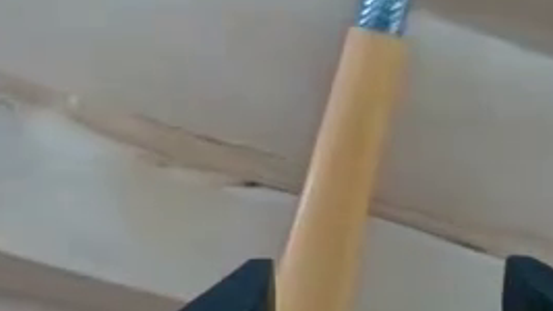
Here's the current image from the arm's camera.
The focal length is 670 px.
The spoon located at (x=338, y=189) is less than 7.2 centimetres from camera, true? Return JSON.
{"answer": false}
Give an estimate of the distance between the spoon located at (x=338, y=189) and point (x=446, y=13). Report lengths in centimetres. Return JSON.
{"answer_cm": 5.2}
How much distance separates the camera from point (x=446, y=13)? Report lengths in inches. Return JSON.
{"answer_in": 6.5}
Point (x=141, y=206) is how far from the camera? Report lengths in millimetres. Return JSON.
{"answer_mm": 177}
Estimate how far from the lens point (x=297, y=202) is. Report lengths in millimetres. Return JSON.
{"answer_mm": 176}
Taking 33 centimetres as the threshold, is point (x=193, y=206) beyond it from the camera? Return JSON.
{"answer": false}
